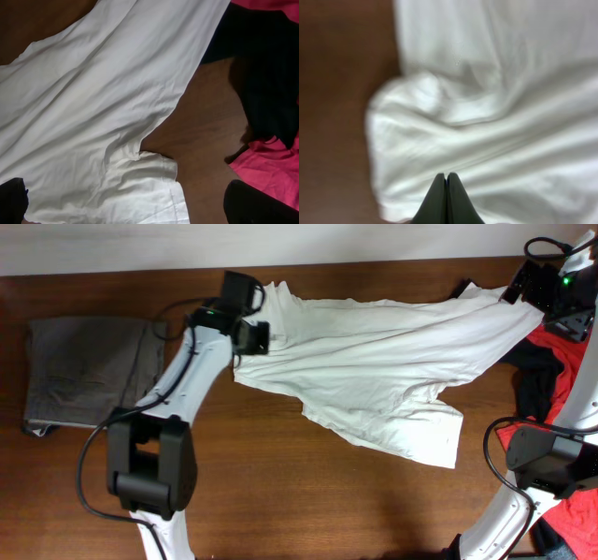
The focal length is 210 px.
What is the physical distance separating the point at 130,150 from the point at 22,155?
0.237 meters

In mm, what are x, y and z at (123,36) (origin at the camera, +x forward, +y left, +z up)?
(354, 44, 126)

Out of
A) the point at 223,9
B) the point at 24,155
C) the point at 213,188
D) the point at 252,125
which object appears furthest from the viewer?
the point at 24,155

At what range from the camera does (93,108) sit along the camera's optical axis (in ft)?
1.251

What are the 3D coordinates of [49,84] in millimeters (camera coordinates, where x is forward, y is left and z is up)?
(396, 195, 53)

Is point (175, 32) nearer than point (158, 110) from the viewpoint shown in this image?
Yes

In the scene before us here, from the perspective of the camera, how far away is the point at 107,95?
1.227 ft

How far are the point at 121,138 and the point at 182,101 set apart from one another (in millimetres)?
127

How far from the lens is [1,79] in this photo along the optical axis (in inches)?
16.17

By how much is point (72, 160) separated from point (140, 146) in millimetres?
142

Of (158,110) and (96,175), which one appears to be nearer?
(158,110)

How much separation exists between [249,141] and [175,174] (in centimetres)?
13.3

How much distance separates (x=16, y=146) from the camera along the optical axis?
0.420 meters

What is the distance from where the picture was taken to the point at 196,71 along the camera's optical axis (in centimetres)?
35.6

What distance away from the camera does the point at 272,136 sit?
330 mm

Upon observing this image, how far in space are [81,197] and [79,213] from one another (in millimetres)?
41

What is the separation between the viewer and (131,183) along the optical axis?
39.5 cm

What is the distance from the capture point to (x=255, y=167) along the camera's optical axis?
0.354 meters

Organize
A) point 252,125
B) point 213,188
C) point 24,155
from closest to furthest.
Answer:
point 252,125 < point 213,188 < point 24,155

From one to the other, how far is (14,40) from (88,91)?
7.38 inches

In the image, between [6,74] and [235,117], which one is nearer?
[235,117]

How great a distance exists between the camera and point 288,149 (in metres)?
0.327

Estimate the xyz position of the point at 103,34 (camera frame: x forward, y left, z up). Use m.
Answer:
(0.360, 0.080, 0.134)
